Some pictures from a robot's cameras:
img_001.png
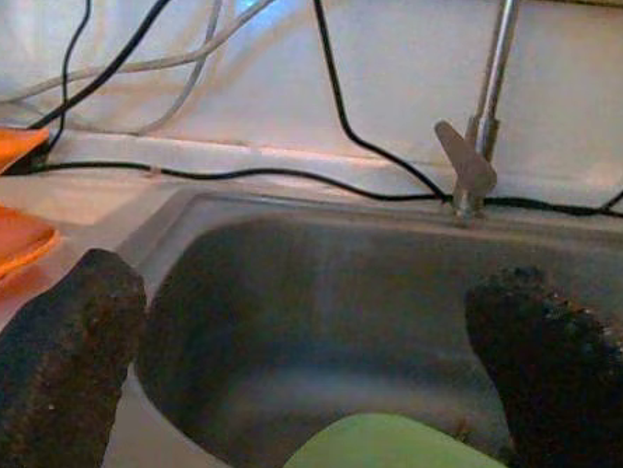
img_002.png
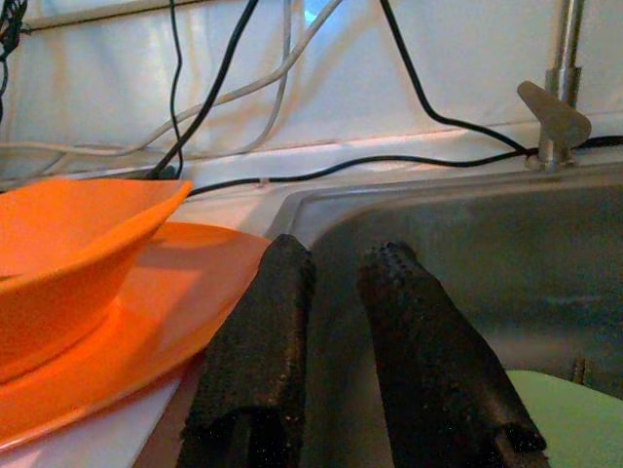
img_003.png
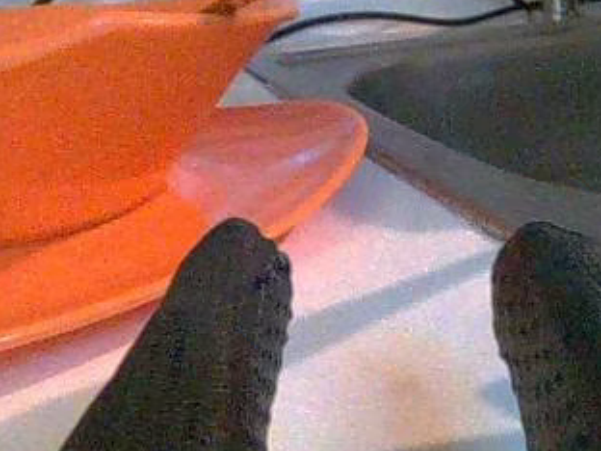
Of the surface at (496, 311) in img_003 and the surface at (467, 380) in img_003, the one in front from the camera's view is the surface at (496, 311) in img_003.
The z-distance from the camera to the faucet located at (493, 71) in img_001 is 48.3 cm.
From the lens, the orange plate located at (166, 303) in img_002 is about 21.0 cm away.
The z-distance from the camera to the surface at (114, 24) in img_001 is 50.2 cm.
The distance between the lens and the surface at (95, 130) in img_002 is 45.3 cm.
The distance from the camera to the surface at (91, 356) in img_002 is 17.3 cm.
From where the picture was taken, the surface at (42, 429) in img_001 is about 6.0 cm away.
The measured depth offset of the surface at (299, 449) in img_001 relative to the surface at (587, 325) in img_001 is 35.0 cm.
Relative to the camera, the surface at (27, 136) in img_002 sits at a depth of 46.8 cm.
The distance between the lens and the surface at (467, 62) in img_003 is 52.4 cm.
